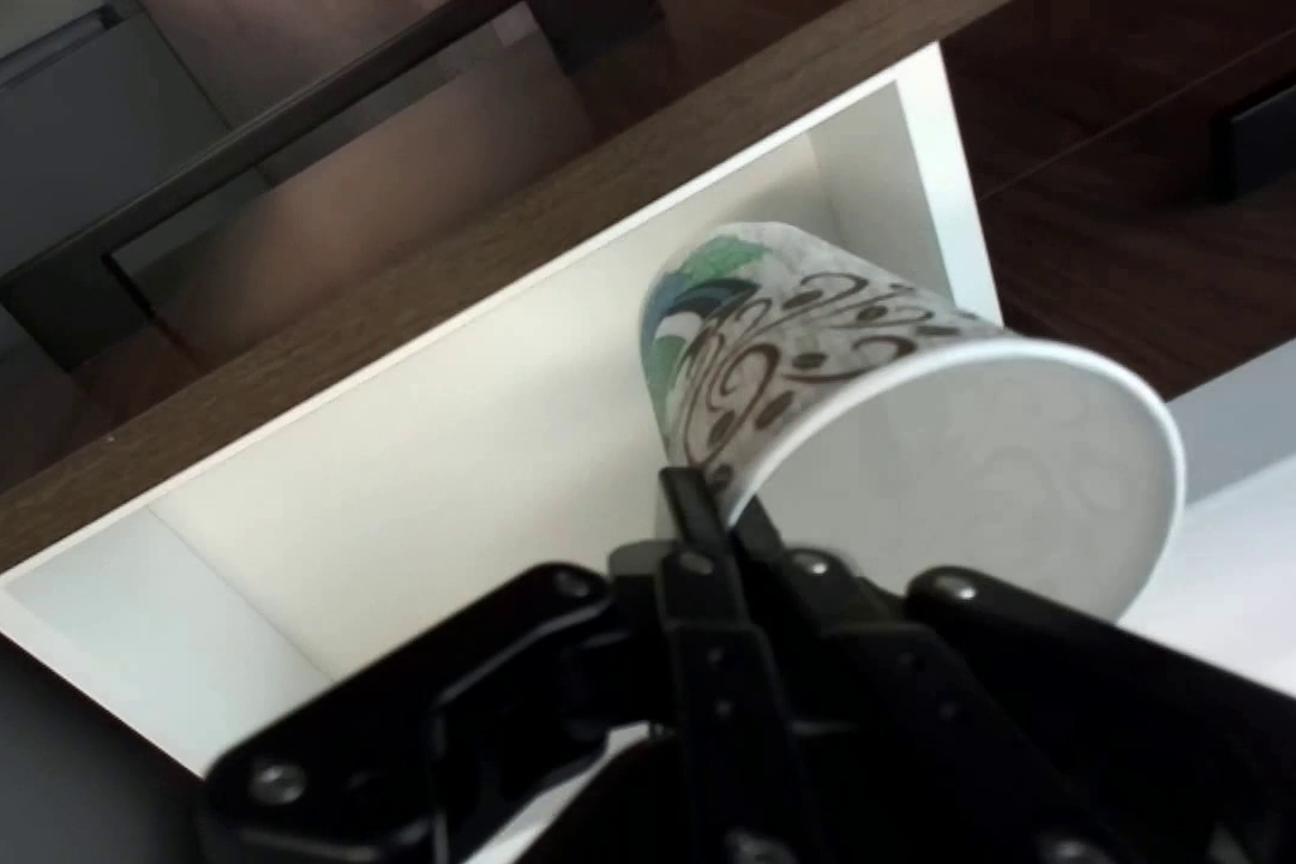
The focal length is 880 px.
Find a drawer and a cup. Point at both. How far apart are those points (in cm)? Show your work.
Drawer: at (461, 469), depth ≈ 37.6 cm
Cup: at (935, 442), depth ≈ 19.9 cm
Gap across the image ≈ 12.3 cm
Depth gap = 37.6 - 19.9 = 17.7 cm
Straight-line distance = sqrt(gap across the image^2 + depth gap^2) = sqrt(12.3^2 + 17.7^2) = 21.6 cm
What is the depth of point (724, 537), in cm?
14.0
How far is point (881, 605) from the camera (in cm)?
11.8
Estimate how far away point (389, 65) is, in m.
0.26
